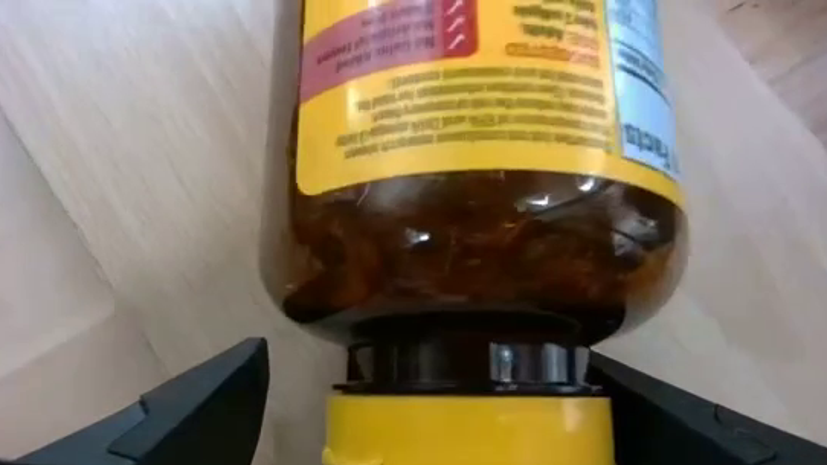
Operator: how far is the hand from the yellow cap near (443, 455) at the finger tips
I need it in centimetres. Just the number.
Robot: 4.6
